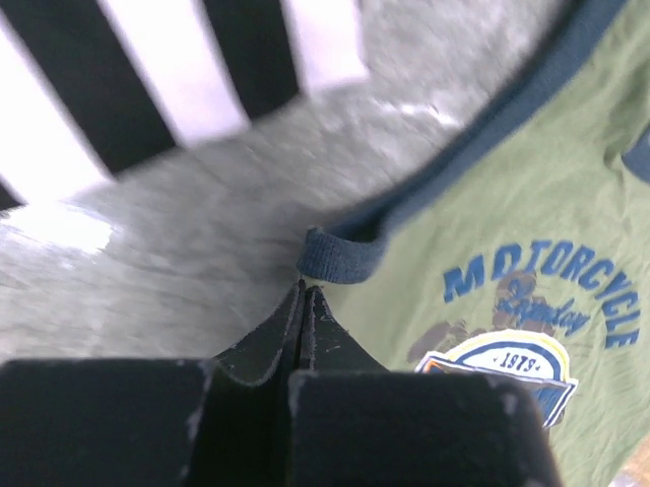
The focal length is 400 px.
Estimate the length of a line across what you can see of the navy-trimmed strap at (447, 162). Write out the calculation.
Real size ≈ 20.9 cm
Endpoints: (311, 277), (607, 29)
Size in the image = √((607 − 311)² + (277 − 29)²) = 386 px
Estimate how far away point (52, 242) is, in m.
0.162
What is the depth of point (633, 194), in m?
0.268
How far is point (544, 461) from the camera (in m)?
0.029
